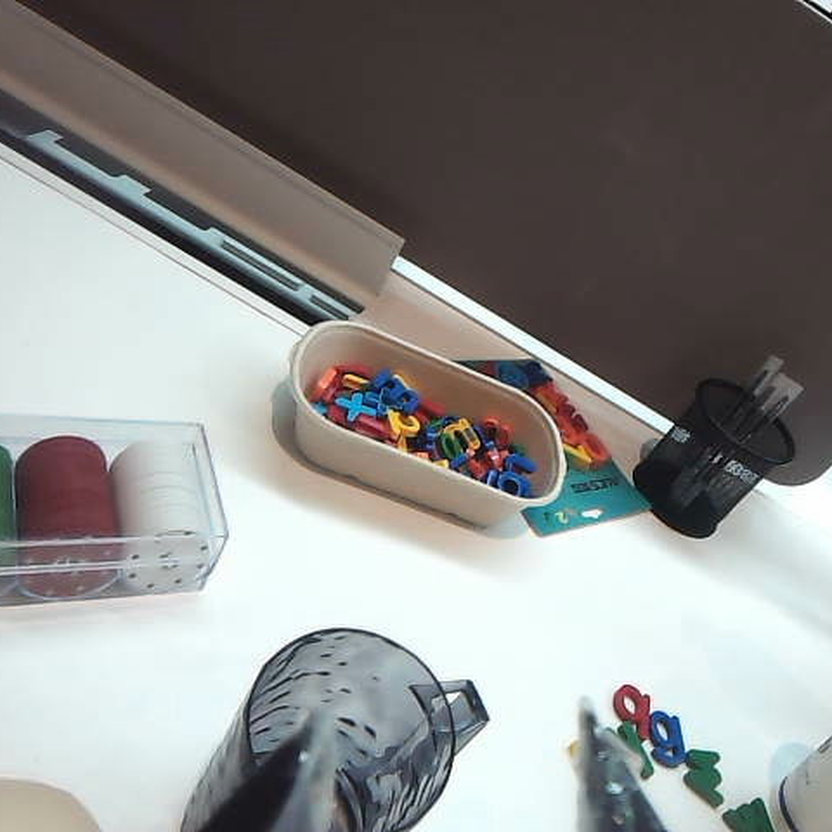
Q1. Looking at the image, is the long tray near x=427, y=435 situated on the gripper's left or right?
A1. Left

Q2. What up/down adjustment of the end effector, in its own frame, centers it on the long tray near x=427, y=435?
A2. Down by 0.202 m

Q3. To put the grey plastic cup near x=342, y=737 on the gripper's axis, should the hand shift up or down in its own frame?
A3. Down

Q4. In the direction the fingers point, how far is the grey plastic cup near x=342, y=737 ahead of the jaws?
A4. Approx. 0.152 m

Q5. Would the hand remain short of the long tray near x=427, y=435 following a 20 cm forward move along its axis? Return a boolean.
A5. True

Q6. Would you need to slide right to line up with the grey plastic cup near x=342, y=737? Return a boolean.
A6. False

